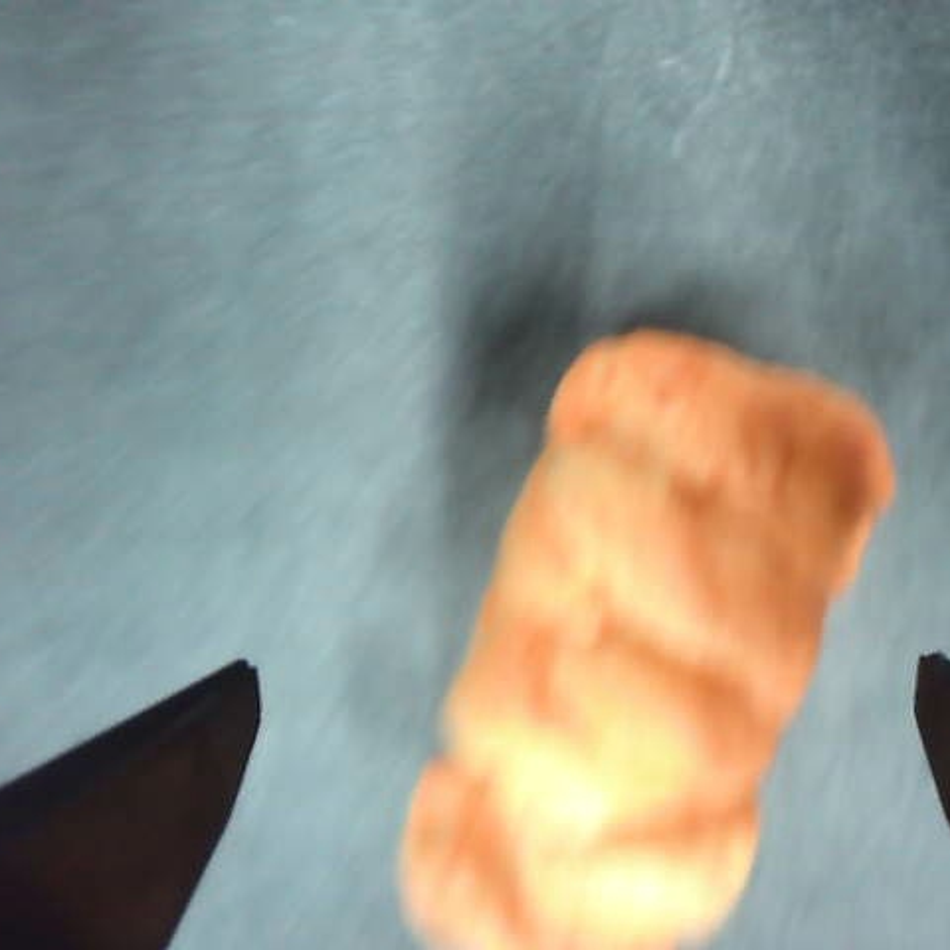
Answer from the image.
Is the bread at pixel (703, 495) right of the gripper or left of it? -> right
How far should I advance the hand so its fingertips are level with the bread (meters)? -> around 0.011 metres
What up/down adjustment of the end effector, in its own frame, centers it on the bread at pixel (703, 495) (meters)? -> up: 0.024 metres
